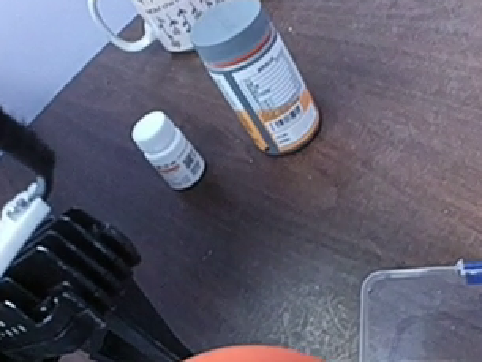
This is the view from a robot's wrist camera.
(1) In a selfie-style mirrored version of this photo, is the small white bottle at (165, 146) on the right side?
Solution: yes
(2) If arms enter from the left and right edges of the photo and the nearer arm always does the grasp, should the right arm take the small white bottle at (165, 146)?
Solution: no
